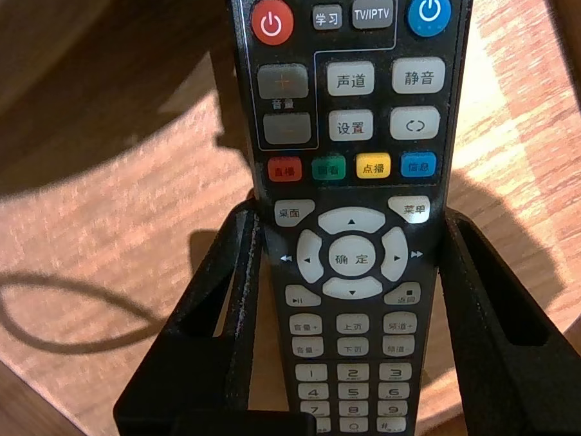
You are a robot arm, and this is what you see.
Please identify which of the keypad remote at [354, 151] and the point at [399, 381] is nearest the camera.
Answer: That would be the keypad remote at [354, 151].
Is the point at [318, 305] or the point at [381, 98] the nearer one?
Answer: The point at [381, 98] is closer to the camera.
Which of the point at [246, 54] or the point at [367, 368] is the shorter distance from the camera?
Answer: That's the point at [246, 54].
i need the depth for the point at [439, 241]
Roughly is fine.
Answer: Roughly 12cm from the viewpoint.
